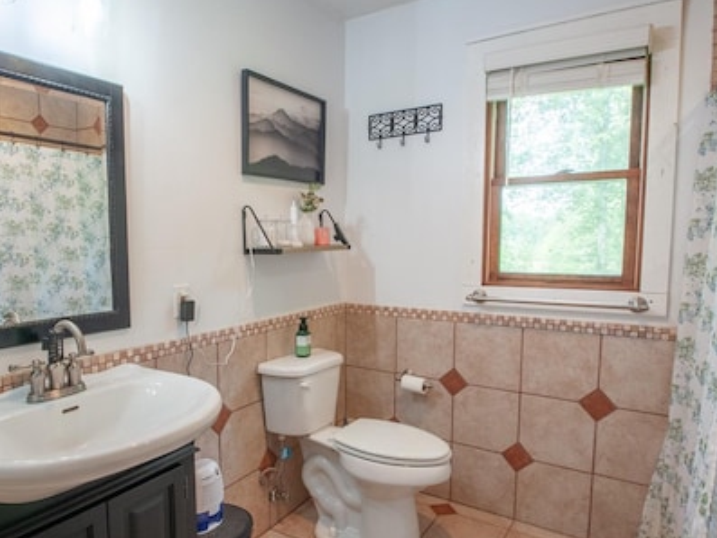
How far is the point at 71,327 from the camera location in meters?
1.21

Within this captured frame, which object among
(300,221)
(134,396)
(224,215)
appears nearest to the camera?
(134,396)

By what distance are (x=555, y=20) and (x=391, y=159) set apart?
0.89 meters

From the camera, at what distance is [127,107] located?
154 cm

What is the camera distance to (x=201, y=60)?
1829 mm

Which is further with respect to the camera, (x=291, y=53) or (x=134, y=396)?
(x=291, y=53)

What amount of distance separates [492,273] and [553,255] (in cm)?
27

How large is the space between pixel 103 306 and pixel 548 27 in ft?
6.85

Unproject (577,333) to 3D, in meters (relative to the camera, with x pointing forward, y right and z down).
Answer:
(2.23, 0.92, 0.28)

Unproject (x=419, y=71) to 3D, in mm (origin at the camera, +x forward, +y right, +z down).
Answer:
(2511, 282, -955)

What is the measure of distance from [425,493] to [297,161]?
1790 millimetres

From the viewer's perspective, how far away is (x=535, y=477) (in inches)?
91.4

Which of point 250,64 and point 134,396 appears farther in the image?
point 250,64

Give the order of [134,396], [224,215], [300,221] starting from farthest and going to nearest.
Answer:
[300,221] > [224,215] > [134,396]

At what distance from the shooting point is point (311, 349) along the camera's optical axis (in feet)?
7.60

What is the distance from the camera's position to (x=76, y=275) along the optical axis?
1.39m

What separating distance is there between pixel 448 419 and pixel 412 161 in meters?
1.29

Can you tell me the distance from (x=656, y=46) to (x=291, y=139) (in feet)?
4.85

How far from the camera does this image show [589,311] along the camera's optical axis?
2208 millimetres

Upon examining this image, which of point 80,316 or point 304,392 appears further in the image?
point 304,392

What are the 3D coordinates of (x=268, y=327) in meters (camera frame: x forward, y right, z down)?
(2.15, -0.41, 0.26)

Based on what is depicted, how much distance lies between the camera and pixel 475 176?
2390 mm

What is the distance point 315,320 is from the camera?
8.04 feet
